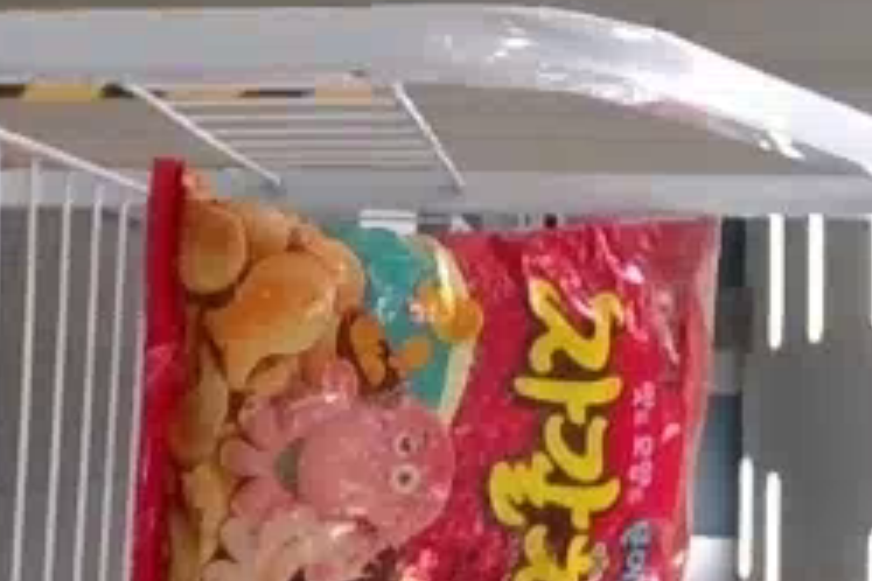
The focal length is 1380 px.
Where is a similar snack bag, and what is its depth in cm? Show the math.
Location: (421, 435)
Opposite edges: (144, 410), (693, 434)
Span in pixels = √((693 − 144)² + (434 − 410)²) = 550 px
Physical span ≈ 20.4 cm
Distance from the camera = focal length × physical span / span in pixels = 1380 × 20.4 / 550 = 51.2 cm
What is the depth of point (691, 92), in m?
0.334
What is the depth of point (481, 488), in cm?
47.5
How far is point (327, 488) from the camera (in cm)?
46.1
